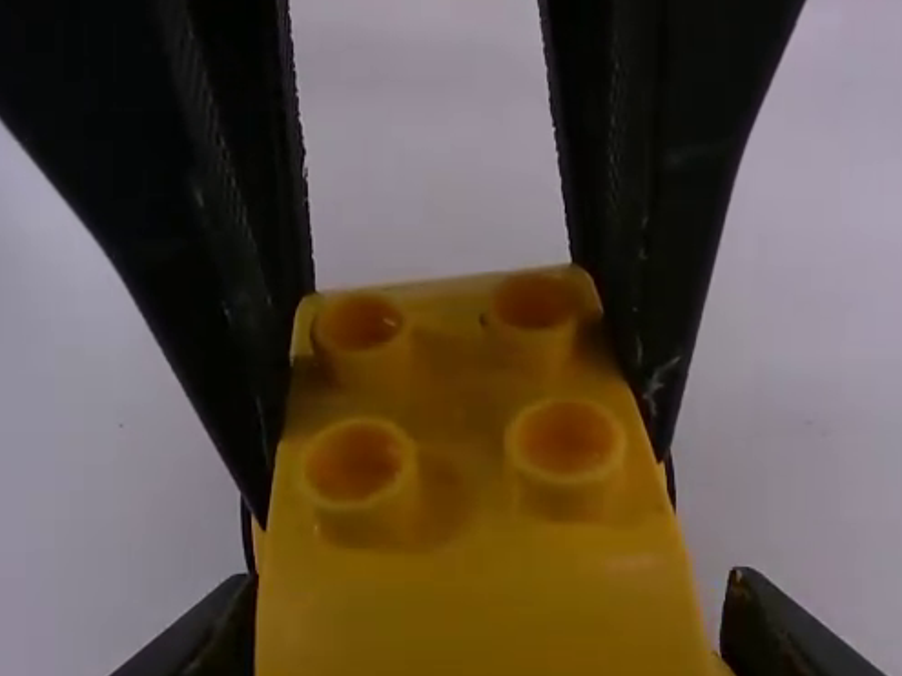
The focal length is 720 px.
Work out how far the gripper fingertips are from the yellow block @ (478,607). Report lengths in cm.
4.3 cm
